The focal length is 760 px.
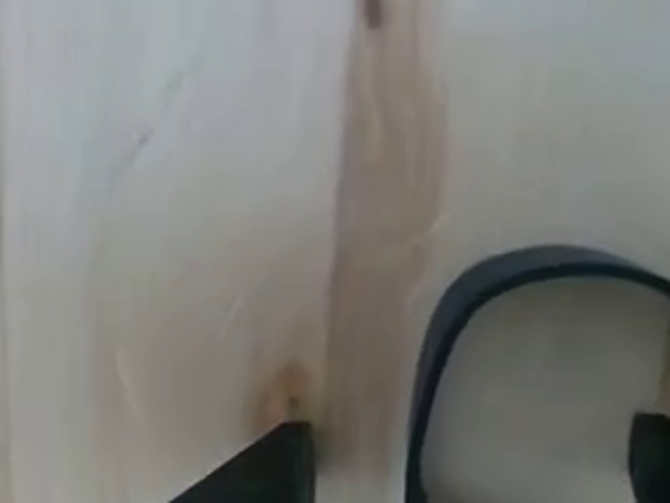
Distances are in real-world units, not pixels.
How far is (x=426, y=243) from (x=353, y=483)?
36mm

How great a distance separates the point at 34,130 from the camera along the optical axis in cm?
10.1

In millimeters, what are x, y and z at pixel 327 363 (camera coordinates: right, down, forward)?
(-1, 15, 103)

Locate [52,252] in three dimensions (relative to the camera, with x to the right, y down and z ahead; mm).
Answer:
(-37, 0, 105)

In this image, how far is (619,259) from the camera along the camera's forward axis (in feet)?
0.304

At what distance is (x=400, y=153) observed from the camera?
0.096 metres

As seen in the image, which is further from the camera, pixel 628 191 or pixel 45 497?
pixel 45 497

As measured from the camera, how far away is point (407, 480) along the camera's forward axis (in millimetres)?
103

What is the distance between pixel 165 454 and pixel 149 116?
0.047m

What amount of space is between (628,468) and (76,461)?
0.260ft

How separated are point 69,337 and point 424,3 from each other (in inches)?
2.53

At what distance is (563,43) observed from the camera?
0.090 m

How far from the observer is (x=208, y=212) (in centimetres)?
10.1

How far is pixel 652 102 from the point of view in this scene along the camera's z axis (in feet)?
0.296

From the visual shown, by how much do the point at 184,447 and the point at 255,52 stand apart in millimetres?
55

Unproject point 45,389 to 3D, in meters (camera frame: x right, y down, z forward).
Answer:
(-0.040, 0.020, 0.109)

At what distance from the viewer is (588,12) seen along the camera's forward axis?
3.51 inches

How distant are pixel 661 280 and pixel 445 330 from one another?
28 mm

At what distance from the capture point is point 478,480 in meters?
0.104
